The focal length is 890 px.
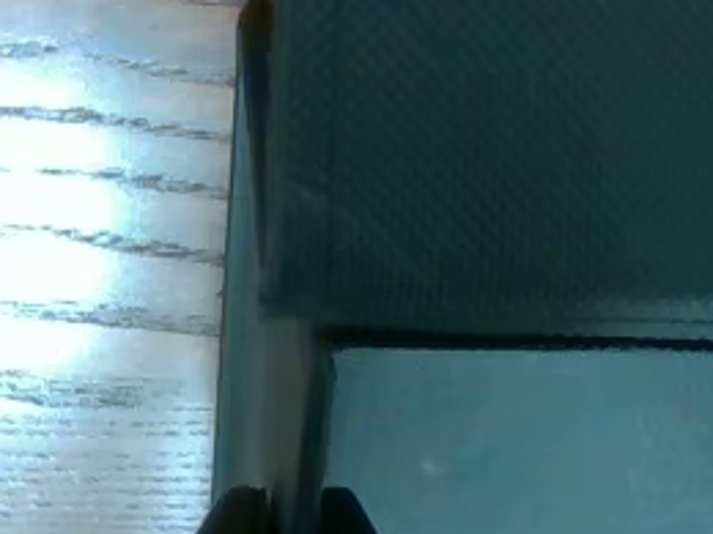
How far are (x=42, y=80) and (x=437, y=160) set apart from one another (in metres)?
0.09

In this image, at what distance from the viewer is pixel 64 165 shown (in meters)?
0.14

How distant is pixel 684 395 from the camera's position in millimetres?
180

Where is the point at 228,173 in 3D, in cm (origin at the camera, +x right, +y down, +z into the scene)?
(-2.1, -1.5, 14.5)

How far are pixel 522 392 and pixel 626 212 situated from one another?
11.4 cm

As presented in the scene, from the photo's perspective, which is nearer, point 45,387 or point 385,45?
point 385,45

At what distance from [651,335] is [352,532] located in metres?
0.03

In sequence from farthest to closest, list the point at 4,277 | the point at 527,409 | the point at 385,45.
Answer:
the point at 527,409 → the point at 4,277 → the point at 385,45

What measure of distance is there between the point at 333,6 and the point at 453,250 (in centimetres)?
1.9

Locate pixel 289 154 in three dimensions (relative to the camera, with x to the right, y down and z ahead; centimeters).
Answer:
(-0.5, -0.8, 6.1)

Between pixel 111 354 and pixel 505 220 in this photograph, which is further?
pixel 111 354

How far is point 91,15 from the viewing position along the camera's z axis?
0.13 metres

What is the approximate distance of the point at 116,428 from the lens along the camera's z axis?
0.17 m

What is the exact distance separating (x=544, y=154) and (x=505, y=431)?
123 millimetres

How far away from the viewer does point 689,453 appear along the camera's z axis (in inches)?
7.43

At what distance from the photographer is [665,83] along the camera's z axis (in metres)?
0.06

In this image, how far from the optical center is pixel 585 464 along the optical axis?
0.19 meters

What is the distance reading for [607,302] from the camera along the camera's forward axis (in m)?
0.06

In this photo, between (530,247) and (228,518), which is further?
(228,518)

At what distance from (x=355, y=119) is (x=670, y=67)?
0.074 ft

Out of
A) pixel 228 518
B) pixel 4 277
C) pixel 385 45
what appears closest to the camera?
pixel 385 45

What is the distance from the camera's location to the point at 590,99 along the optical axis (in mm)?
63

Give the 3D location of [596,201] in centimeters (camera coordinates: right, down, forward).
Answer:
(1.6, -0.5, 6.3)
